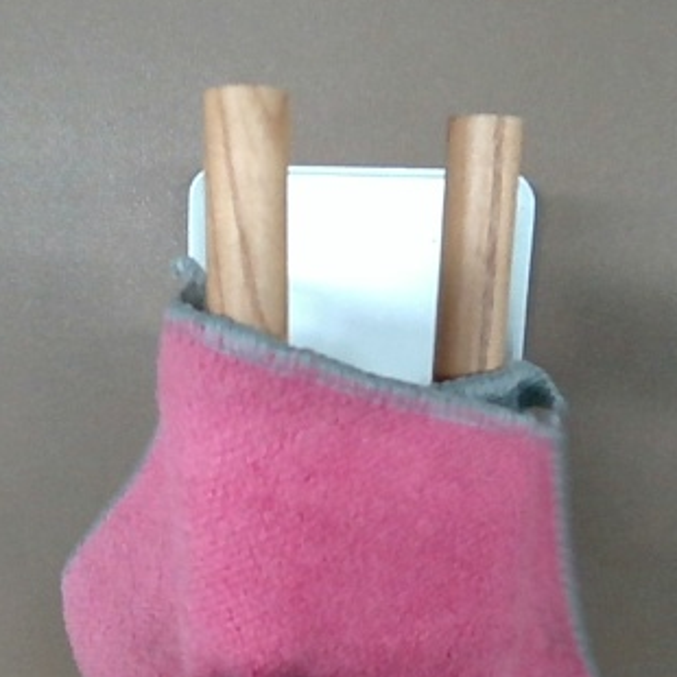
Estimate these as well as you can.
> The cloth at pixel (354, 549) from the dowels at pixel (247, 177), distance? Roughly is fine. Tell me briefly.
Somewhere around 3 inches.
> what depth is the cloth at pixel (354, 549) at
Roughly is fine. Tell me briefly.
Looks like 6 inches.
